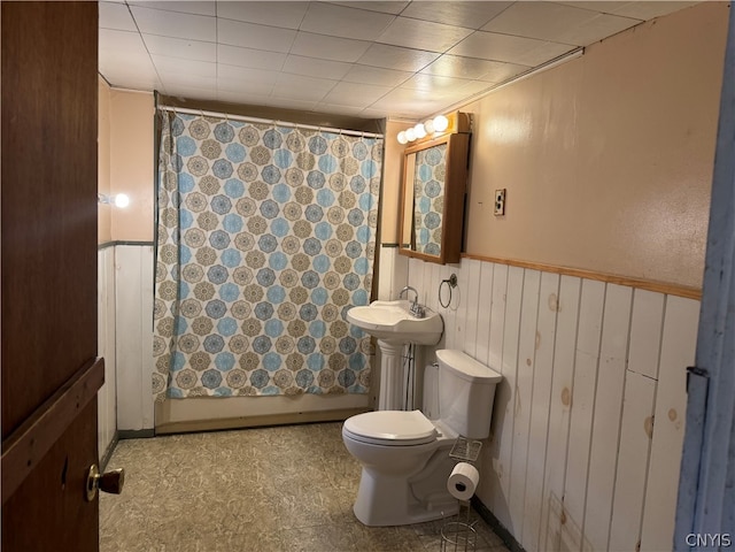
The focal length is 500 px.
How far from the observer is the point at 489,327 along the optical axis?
7.95 feet

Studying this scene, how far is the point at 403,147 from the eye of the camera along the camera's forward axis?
338 centimetres

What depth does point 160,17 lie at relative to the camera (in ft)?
5.86

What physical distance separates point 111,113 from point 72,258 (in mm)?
2474

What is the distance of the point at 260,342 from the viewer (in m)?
3.27

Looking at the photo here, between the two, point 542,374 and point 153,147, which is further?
point 153,147

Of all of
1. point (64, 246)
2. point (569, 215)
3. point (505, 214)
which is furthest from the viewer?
point (505, 214)

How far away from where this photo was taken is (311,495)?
8.50ft

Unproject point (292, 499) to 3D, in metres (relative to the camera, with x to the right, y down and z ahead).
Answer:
(-0.38, 1.14, 2.54)

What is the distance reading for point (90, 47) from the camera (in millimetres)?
854

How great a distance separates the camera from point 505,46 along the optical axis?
1.91 m

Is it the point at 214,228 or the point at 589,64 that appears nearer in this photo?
the point at 589,64

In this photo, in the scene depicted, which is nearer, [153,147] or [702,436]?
[702,436]

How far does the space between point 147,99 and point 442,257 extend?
194 cm

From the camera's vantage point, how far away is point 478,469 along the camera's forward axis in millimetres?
2518

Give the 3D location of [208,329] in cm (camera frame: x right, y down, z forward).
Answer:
(-100, 34, 315)

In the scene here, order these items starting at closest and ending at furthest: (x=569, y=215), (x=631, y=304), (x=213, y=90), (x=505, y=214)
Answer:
(x=631, y=304) → (x=569, y=215) → (x=505, y=214) → (x=213, y=90)

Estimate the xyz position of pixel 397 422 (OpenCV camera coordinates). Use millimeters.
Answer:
(148, 713, 2432)

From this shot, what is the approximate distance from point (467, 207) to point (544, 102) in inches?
29.1

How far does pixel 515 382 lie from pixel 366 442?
0.72 m

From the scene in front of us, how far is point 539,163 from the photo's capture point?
2.11 meters

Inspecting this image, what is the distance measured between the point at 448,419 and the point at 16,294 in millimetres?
2157

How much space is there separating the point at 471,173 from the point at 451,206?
8.0 inches
